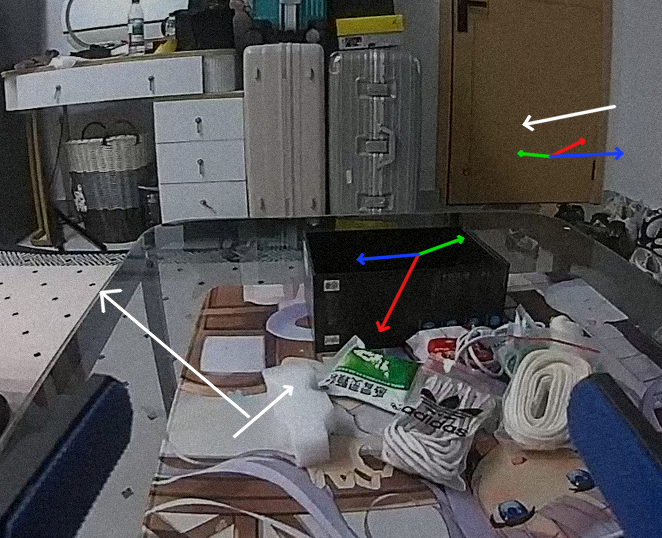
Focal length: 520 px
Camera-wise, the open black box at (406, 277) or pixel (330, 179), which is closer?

the open black box at (406, 277)

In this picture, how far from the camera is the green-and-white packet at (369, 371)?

about 0.40 meters

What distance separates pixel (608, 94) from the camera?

about 2.33 meters

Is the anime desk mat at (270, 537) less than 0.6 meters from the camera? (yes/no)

yes

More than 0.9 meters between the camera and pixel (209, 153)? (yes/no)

yes

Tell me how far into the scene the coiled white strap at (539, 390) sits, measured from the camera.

about 0.33 meters

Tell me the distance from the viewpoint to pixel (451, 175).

about 2.45 meters

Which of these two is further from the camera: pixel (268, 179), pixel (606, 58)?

pixel (606, 58)

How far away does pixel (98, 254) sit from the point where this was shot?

about 1.90 meters

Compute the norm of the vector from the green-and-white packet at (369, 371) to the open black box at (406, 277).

about 0.08 meters

